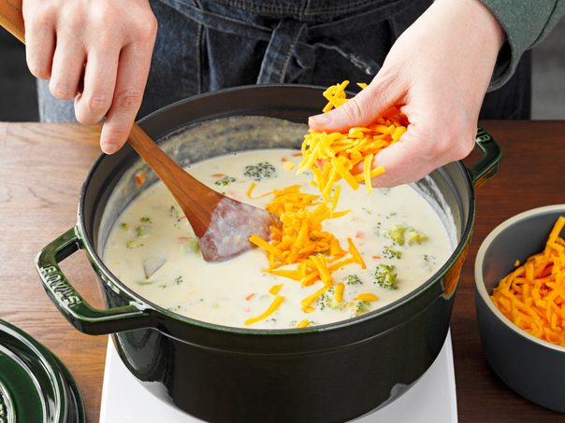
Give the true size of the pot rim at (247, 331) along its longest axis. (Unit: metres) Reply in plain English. Based on the photo, the length of the pot rim at (247, 331) is estimated at 0.231 m.
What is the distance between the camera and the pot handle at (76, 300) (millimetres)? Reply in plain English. The camera sees the pot handle at (76, 300) at a depth of 793 mm.
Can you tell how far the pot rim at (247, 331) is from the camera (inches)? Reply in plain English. Seen from the camera, the pot rim at (247, 331) lies at a depth of 30.2 in.
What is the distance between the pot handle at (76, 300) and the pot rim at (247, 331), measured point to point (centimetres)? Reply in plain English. The Euclidean distance from the pot handle at (76, 300) to the pot rim at (247, 331) measures 10.9 cm.
